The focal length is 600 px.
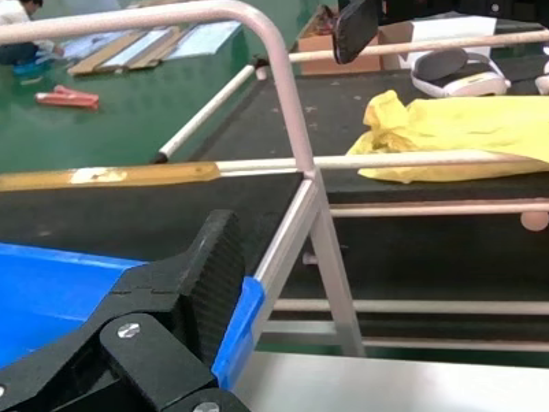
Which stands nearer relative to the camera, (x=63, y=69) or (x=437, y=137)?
(x=437, y=137)

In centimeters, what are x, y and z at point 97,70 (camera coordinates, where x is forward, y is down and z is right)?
(510.1, -108.5, -137.0)

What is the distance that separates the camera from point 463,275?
1.411m

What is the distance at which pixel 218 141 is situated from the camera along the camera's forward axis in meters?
1.500

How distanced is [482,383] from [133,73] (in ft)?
15.300

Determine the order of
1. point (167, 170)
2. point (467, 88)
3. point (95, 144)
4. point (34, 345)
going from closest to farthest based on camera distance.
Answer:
point (34, 345)
point (167, 170)
point (467, 88)
point (95, 144)

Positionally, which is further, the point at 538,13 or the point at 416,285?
the point at 416,285

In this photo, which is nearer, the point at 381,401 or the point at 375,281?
the point at 381,401

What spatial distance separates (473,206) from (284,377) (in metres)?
0.530

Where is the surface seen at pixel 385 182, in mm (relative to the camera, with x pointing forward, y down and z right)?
(1209, -48, 228)

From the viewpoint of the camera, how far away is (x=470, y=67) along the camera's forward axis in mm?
1477

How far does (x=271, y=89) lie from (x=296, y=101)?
38.56 inches

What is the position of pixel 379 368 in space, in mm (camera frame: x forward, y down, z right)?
(797, 221, 143)

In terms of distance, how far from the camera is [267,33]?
73.5 centimetres

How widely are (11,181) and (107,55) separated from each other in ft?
14.939

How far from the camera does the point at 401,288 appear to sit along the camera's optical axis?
1.415 meters

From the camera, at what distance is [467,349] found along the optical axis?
1.341 meters

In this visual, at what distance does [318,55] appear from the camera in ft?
5.729

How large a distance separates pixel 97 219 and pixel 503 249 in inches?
40.58

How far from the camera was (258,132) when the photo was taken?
4.977ft

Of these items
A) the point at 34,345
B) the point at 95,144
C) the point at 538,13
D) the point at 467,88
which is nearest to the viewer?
the point at 538,13

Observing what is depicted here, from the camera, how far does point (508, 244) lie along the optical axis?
147.2 cm

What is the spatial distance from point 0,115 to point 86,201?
4.090 m
